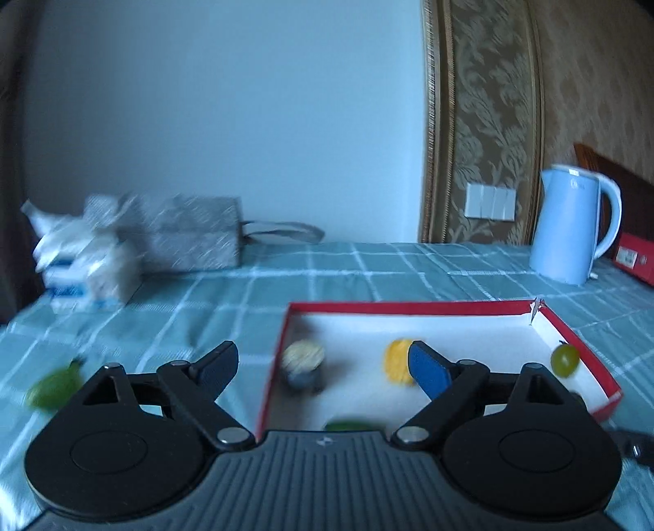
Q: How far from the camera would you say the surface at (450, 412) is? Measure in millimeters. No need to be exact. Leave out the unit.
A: 67
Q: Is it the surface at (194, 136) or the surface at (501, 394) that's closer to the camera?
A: surface at (501, 394)
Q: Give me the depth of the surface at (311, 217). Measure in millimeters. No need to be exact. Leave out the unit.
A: 747
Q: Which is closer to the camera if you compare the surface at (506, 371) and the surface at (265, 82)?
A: surface at (506, 371)
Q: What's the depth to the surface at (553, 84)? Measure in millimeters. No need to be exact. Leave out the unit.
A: 653
